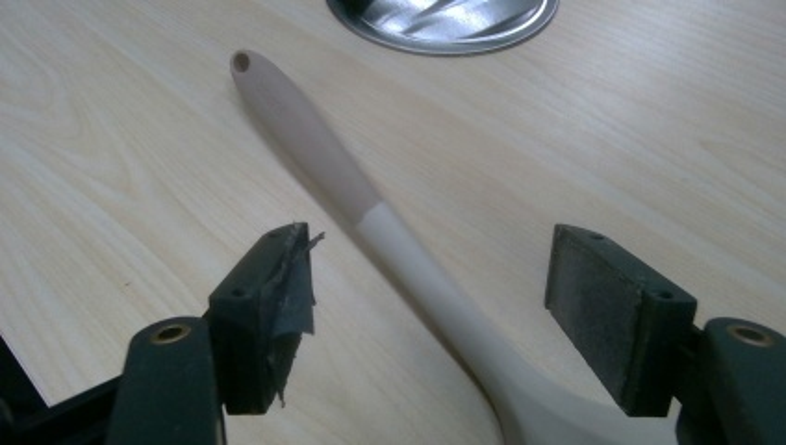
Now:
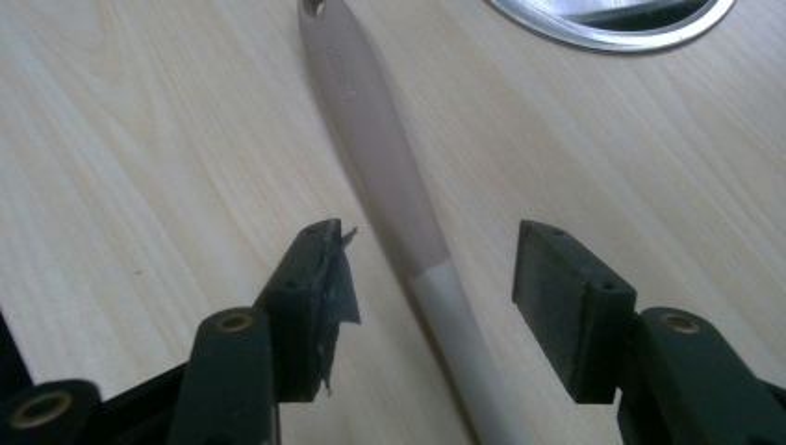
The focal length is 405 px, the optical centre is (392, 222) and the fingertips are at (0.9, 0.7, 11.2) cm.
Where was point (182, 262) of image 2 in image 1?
[165, 267]
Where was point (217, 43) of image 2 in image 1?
[172, 111]
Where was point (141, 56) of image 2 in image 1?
[112, 133]
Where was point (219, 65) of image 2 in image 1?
[176, 125]
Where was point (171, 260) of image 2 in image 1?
[155, 268]
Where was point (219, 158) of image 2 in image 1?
[187, 188]
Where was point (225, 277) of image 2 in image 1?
[202, 270]
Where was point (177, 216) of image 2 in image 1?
[156, 235]
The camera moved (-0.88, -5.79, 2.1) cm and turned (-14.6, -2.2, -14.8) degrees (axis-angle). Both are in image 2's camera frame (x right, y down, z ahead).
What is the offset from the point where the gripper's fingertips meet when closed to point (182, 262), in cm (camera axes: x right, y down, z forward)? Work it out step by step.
Match in image 1: (165, 267)
Lens distortion: small
Corrected for the turn = (165, 267) rotated by (14.6, 2.2, 14.8) degrees = (190, 106)
Shift in y = 106 - 262 = -156 px
Pixels from centre = 106 - 222 = -116 px
Depth = (focal length * move down - pixels from centre * move ahead) / shift = (405 * (-5.79) - (-116) * 2.1) / (-156) = (-2344.95 - (-243.6)) / (-156) = -2101.35 / (-156) = 13.5 cm
Right of the camera = (x - centre x) * depth / focal length = (182 - 392) * 13.5 / 405 = -7.0 cm
Down from the camera = (y - centre y) * depth / focal length = (262 - 222) * 13.5 / 405 = 1.3 cm
Offset = (right, down, depth) - fingertips = (-7.0, 1.3, 13.5) - (0.9, 0.7, 11.2) = (-7.9, 0.6, 2.3) cm
Between the fingers? no
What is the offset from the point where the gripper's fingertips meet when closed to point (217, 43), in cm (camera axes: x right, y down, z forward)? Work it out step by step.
Match in image 1: (172, 111)
Lens distortion: small
Corrected for the turn = (172, 111) rotated by (14.6, 2.2, 14.8) degrees = (218, -66)
Shift in y = -66 - 43 = -109 px
Pixels from centre = -66 - 222 = -288 px
Depth = (focal length * move down - pixels from centre * move ahead) / shift = (405 * (-5.79) - (-288) * 2.1) / (-109) = (-2344.95 - (-604.8)) / (-109) = -1740.15 / (-109) = 16.0 cm
Right of the camera = (x - centre x) * depth / focal length = (217 - 392) * 16.0 / 405 = -6.9 cm
Down from the camera = (y - centre y) * depth / focal length = (43 - 222) * 16.0 / 405 = -7.1 cm
Offset = (right, down, depth) - fingertips = (-6.9, -7.1, 16.0) - (0.9, 0.7, 11.2) = (-7.8, -7.8, 4.8) cm
Between the fingers? no
